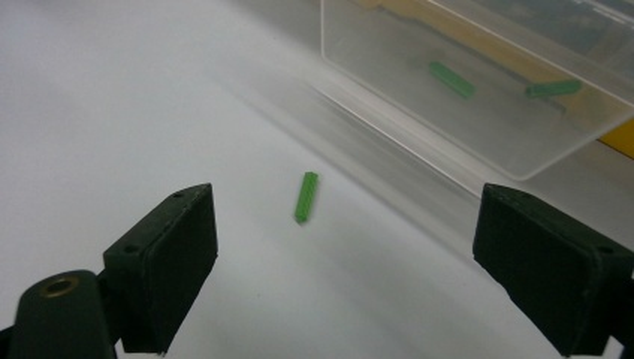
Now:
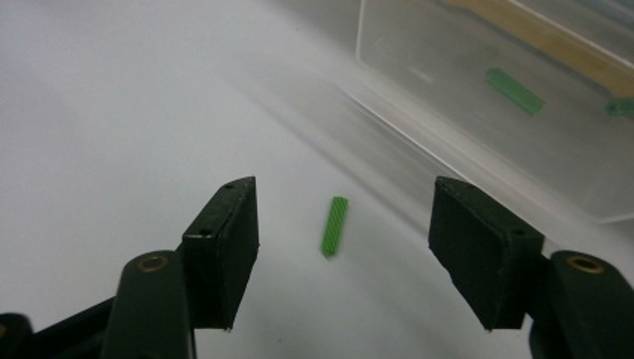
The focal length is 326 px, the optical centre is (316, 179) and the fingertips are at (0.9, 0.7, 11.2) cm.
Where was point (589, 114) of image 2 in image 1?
[511, 96]
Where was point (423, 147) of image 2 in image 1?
[383, 132]
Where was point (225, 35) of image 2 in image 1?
[212, 42]
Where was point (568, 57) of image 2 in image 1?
[492, 51]
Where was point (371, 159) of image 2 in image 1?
[338, 142]
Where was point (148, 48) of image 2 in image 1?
[142, 51]
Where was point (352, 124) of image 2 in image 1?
[321, 114]
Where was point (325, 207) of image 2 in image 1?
[298, 182]
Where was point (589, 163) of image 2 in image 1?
[512, 135]
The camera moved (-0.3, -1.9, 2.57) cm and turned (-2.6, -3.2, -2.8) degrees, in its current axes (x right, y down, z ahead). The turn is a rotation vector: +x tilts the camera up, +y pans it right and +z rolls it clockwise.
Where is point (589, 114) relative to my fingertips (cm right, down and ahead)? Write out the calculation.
Same point in image 1: (511, 96)
Lens distortion: small
With the camera's turn undone = (511, 96) rotated by (2.6, 3.2, 2.8) degrees = (544, 87)
Shift in x = 544 - 589 = -45 px
Pixels from centre = 544 - 316 = 228 px
Depth = (focal length * move right - pixels from centre * move ahead) / shift = (326 * (-0.3) - 228 * 2.57) / (-45) = (-97.8 - 585.96) / (-45) = -683.76 / (-45) = 15.2 cm
Right of the camera: about 12.9 cm
Down from the camera: about -3.1 cm
From the fingertips = (right, down, depth) - fingertips = (12.9, -3.1, 15.2) - (0.9, 0.7, 11.2) = (12.0, -3.8, 4.0) cm
Would the fingertips close on that exact spot? no
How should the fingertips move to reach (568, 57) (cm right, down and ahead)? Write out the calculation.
Same point in image 1: (492, 51)
Lens distortion: small
With the camera's turn undone = (492, 51) rotated by (2.6, 3.2, 2.8) degrees = (527, 39)
Shift in x = 527 - 568 = -41 px
Pixels from centre = 527 - 316 = 211 px
Depth = (focal length * move right - pixels from centre * move ahead) / shift = (326 * (-0.3) - 211 * 2.57) / (-41) = (-97.8 - 542.27) / (-41) = -640.07 / (-41) = 15.6 cm
Right of the camera: about 12.2 cm
Down from the camera: about -5.9 cm
From the fingertips = (right, down, depth) - fingertips = (12.2, -5.9, 15.6) - (0.9, 0.7, 11.2) = (11.3, -6.6, 4.4) cm
Would the fingertips close on that exact spot? no
